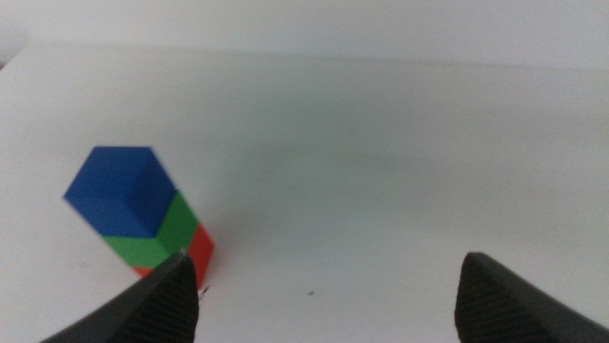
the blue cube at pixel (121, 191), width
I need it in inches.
2.7 in

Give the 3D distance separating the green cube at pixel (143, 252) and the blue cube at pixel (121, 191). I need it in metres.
0.074 m

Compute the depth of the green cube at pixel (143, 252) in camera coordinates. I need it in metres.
0.352 m

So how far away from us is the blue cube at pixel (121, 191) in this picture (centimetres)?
29.9 cm

